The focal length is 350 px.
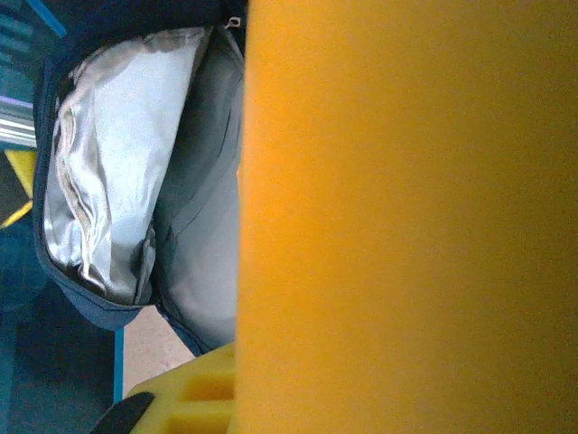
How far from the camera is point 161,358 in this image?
0.57m

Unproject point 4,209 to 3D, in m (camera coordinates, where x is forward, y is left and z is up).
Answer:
(0.239, 0.195, 0.008)

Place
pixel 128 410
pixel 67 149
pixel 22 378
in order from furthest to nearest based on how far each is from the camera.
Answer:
pixel 22 378 > pixel 67 149 > pixel 128 410

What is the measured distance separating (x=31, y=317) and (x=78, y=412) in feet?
0.70

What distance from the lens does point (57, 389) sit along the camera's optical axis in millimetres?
691

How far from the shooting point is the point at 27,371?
669 mm

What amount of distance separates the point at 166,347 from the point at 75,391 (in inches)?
12.64

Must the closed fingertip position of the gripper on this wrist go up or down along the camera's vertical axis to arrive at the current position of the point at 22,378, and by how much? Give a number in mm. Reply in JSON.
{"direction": "down", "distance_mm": 263}

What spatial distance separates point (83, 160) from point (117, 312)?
0.14 meters

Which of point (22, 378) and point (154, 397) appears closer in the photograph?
point (154, 397)

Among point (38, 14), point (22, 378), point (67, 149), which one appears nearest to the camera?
point (67, 149)

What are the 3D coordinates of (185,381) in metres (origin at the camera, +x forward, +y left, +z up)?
(0.066, 0.020, -0.030)

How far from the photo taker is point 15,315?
0.68 m

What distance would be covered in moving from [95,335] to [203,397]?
82.8 cm

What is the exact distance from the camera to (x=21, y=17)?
49.8cm

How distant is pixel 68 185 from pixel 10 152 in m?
0.04

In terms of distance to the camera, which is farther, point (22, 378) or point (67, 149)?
point (22, 378)

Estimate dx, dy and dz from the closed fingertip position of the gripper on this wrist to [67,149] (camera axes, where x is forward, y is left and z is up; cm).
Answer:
(16.6, 16.6, 8.7)

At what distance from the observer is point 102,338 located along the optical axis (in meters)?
0.76

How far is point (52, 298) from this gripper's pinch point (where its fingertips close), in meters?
0.81

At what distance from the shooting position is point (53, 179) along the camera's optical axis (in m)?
0.26

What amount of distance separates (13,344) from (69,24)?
0.58 metres

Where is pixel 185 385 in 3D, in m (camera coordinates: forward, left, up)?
(0.065, 0.019, -0.030)

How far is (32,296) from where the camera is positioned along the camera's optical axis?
27.55 inches

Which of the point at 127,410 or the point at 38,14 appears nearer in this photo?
the point at 127,410

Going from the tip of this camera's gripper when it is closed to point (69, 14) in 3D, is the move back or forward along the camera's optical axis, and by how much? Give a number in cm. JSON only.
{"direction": "forward", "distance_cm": 40.7}

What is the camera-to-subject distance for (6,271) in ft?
2.24
